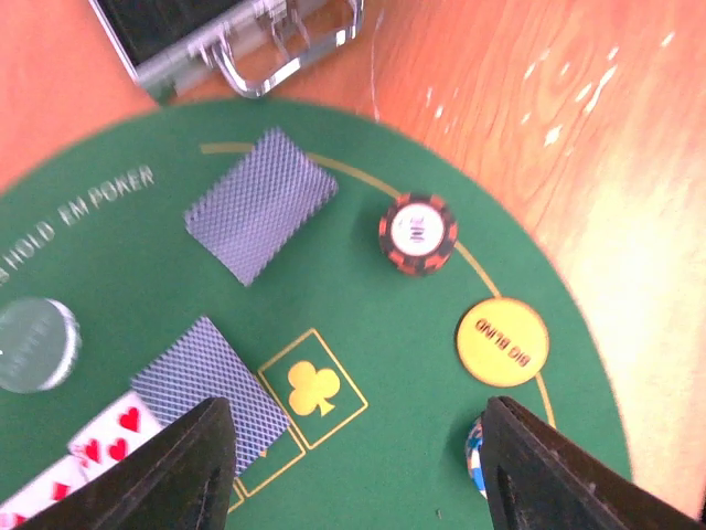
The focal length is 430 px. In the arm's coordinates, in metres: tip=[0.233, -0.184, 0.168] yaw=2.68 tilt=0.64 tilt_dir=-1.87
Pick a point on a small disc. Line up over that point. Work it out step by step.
Small disc: at (40, 339)
Going straight down, the gripper lands at: (389, 381)
Gap right in the image ≈ -0.222 m
Gap up in the image ≈ 0.025 m
Image right, in the arm's axes = (cos(yaw), sin(yaw)) = (cos(2.68), sin(2.68)) = (-0.895, 0.445)
Image up, in the arm's axes = (-sin(yaw), cos(yaw)) = (-0.445, -0.895)
Move = gap right × image right + gap up × image up = -0.222 × (-0.895, 0.445) + 0.025 × (-0.445, -0.895) = (0.188, -0.121) m
Target = tip + move = (0.233, -0.184) + (0.188, -0.121) = (0.421, -0.305) m
Distance to move = √(0.188² + (-0.121)²) = 0.224 m
Lined up to begin with (within 0.02 m)? 0.224 ≥ 0.02, so no
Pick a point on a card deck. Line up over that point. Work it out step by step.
Card deck: at (270, 193)
Going straight down, the gripper lands at: (389, 381)
Gap right in the image ≈ -0.072 m
Gap up in the image ≈ 0.115 m
Image right, in the arm's axes = (cos(yaw), sin(yaw)) = (cos(2.68), sin(2.68)) = (-0.895, 0.445)
Image up, in the arm's axes = (-sin(yaw), cos(yaw)) = (-0.445, -0.895)
Move = gap right × image right + gap up × image up = -0.072 × (-0.895, 0.445) + 0.115 × (-0.445, -0.895) = (0.013, -0.135) m
Target = tip + move = (0.233, -0.184) + (0.013, -0.135) = (0.246, -0.319) m
Distance to move = √(0.013² + (-0.135)²) = 0.136 m
Lined up to begin with (within 0.02 m)? 0.136 ≥ 0.02, so no
